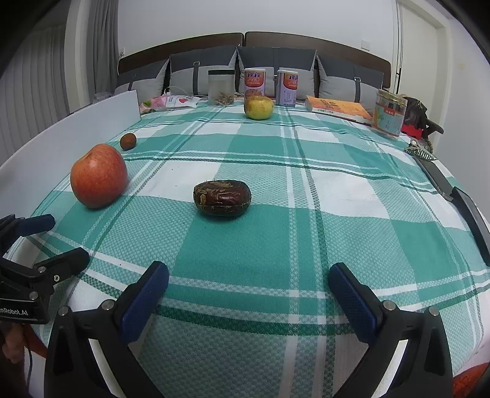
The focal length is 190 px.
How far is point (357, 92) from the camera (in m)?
0.983
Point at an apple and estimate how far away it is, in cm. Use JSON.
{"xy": [99, 174], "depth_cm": 13.0}
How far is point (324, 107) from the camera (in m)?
0.451
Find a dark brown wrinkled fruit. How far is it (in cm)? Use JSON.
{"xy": [227, 198], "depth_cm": 13.0}
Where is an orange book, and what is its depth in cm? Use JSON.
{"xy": [351, 111], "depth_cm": 45.3}
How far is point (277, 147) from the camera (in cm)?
25.0
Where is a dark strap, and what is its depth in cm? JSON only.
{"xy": [196, 64], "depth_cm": 103.6}
